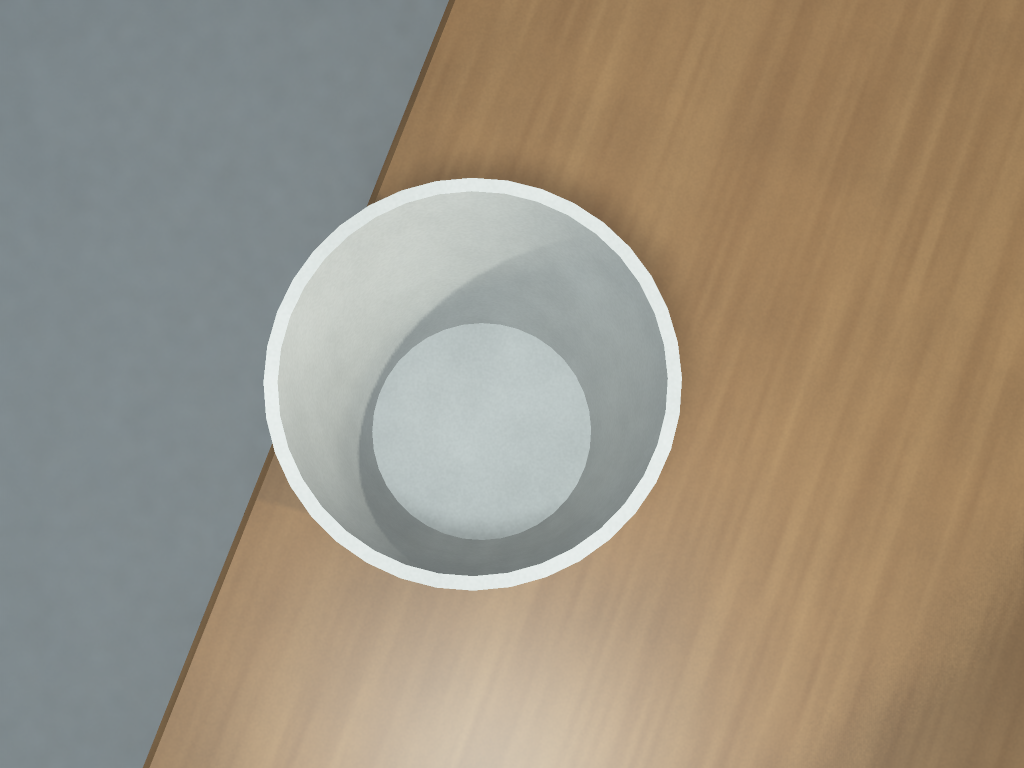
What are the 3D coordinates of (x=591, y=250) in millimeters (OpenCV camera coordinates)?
(18, -29, 380)

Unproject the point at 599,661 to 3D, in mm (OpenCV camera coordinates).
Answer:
(22, 70, 437)

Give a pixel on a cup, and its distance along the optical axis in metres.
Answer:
[472, 384], 0.445 metres

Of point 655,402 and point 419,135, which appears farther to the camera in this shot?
point 419,135

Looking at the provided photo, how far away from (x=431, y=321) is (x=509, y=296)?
23 mm

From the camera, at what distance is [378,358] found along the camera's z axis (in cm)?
43.2

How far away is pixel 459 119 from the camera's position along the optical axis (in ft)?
1.511

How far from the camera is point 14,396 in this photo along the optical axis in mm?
1304

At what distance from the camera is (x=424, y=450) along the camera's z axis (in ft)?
1.450

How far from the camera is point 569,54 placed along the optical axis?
463 mm

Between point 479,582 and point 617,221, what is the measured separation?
133 millimetres

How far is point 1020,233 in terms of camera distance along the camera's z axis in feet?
1.491

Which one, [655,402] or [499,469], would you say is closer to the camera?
[655,402]

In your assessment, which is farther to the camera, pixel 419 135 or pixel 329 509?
pixel 419 135

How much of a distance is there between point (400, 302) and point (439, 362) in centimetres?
3.2

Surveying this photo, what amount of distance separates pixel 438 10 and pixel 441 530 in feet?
3.192

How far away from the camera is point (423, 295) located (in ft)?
1.382

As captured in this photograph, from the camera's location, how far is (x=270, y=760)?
43.3cm
